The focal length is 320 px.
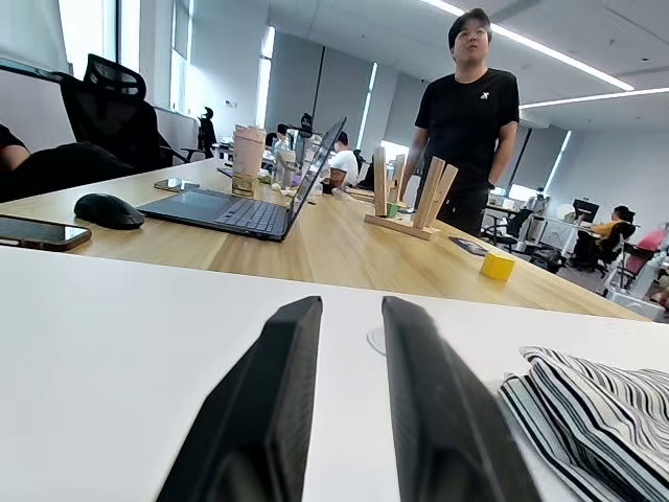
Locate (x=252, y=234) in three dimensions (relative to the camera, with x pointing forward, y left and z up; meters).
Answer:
(0.510, 0.144, 0.061)

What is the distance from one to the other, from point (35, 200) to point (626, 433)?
68.4cm

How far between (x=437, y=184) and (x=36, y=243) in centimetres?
75.9

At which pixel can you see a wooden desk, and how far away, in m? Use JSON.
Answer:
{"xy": [345, 246], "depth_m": 0.593}

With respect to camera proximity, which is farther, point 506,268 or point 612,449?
point 506,268

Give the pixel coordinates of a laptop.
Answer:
(246, 204)

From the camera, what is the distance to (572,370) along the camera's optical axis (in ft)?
0.745

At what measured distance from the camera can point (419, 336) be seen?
72 millimetres

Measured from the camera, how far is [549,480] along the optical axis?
0.604 feet

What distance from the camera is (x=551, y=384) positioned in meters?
0.219

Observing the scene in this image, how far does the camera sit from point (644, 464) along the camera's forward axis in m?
0.170

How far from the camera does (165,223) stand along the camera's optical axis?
1.533 ft

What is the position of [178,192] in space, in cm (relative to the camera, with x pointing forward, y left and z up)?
(66.8, 34.4, 16.8)

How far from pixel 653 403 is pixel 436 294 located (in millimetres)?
261

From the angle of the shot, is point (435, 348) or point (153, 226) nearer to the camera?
point (435, 348)

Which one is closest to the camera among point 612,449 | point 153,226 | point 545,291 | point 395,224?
point 612,449

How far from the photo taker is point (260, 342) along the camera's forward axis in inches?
2.79

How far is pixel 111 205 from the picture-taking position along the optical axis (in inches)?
16.21

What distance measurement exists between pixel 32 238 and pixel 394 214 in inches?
31.22
